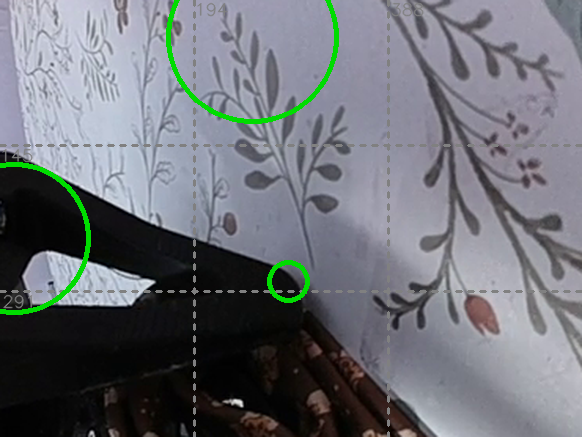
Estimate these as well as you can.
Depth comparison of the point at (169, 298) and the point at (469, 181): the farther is the point at (169, 298).
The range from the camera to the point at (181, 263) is 105 mm.
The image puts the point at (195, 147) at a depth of 139 mm.
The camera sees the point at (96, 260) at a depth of 112 mm.
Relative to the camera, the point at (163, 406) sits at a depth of 105 mm.
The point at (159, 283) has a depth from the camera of 108 mm.
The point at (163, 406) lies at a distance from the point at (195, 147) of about 67 mm.
